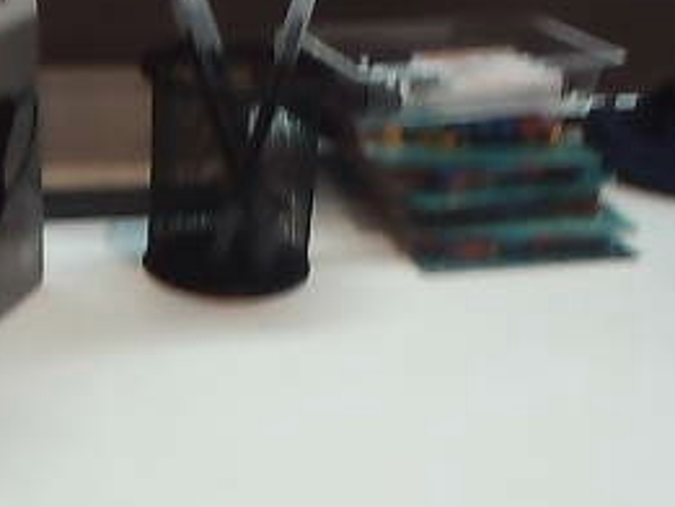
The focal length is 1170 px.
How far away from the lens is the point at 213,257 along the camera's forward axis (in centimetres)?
55.4

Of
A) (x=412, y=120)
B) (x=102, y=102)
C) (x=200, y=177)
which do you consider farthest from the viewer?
(x=102, y=102)

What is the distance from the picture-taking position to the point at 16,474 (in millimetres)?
408

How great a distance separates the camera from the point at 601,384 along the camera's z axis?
20.02 inches

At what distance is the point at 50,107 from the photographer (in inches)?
27.84

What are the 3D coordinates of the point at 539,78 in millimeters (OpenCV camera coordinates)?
(114, -98, 685)

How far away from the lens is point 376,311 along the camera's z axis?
0.555 metres

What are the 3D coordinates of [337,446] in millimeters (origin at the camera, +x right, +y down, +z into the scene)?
(0, 73, 443)

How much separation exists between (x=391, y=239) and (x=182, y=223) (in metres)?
0.132

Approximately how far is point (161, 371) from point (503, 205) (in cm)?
23.5

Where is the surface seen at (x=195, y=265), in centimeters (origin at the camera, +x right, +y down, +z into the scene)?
(-6.8, 0.5, 55.6)

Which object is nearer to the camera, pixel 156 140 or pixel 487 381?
pixel 487 381

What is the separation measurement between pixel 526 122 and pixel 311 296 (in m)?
0.184

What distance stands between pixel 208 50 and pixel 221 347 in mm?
155

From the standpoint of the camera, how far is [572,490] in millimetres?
431

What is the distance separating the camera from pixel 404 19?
0.773 metres

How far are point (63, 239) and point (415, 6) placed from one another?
29.6cm

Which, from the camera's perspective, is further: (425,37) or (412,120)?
(425,37)

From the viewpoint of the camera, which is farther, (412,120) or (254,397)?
(412,120)

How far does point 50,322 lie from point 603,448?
24.3cm

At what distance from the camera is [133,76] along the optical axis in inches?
27.89

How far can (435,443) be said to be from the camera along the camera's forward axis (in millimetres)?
451

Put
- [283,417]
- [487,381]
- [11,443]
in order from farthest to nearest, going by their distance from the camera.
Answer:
[487,381] → [283,417] → [11,443]
